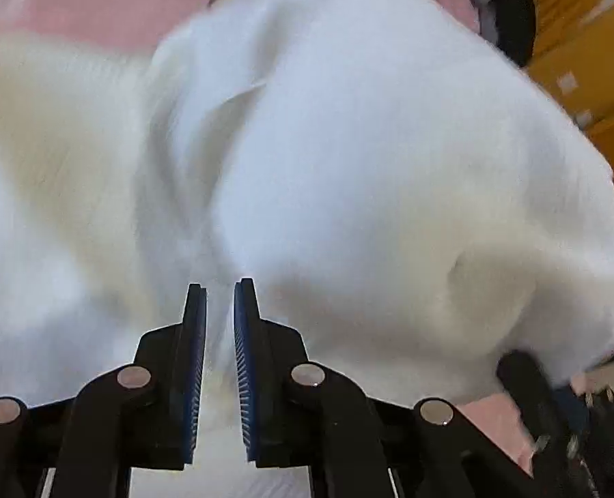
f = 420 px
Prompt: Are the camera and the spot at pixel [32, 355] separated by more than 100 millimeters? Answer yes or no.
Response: yes

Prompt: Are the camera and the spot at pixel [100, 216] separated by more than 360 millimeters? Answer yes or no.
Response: no

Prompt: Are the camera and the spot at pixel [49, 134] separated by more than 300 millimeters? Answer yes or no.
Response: no

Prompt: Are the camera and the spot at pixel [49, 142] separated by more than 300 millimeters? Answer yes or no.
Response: no

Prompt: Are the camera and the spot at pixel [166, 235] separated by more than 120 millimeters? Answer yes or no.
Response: yes

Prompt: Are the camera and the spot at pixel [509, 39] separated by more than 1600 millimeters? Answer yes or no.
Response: no

